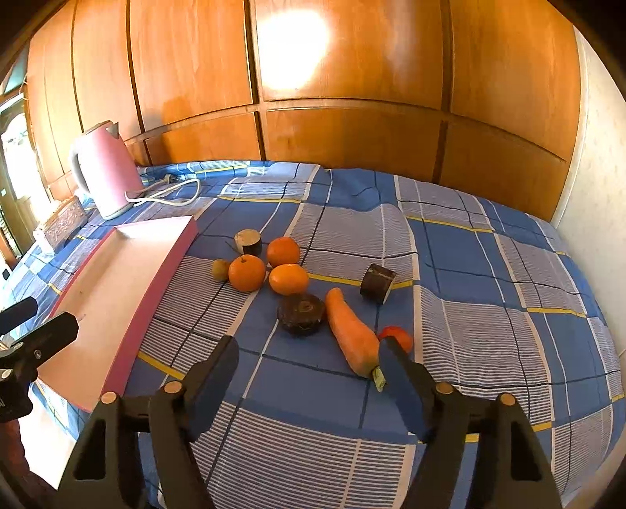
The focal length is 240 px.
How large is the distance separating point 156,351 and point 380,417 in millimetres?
215

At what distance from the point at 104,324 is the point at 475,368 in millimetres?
412

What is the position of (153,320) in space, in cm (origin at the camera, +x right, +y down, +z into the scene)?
(-17.3, 5.2, 22.6)

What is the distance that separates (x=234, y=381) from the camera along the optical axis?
18.1 cm

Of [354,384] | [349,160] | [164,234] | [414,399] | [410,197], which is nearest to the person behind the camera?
[414,399]

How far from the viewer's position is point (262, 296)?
252mm

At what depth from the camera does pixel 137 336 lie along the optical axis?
19.5cm

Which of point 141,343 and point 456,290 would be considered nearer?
point 141,343

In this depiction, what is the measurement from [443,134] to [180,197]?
0.57 metres

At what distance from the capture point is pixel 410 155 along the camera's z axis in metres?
0.43

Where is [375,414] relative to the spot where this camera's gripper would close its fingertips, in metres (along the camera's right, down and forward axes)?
(0.050, 0.071, 0.026)

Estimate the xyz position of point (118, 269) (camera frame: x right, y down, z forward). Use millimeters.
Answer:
(-293, -6, 289)

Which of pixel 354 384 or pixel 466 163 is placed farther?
pixel 466 163

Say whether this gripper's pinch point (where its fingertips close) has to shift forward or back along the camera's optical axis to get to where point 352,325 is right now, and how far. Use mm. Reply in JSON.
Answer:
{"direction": "forward", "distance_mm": 66}

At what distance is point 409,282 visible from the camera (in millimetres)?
242

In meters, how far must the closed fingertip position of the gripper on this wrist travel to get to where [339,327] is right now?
0.08

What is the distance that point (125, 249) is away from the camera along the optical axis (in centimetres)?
32.6

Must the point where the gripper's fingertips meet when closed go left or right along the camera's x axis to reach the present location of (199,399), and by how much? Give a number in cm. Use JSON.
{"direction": "left", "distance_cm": 3.7}

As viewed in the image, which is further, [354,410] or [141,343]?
[141,343]

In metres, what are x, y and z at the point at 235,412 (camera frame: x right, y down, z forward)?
(-0.057, 0.109, 0.161)

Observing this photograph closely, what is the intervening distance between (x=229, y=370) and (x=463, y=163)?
1.800ft

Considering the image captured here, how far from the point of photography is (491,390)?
150 millimetres

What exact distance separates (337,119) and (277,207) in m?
0.23

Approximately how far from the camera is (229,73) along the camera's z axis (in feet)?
1.21

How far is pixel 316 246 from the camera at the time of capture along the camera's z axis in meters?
0.31

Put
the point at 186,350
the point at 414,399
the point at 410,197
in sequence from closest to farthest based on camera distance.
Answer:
the point at 414,399 < the point at 186,350 < the point at 410,197

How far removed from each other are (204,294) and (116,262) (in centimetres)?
20.4
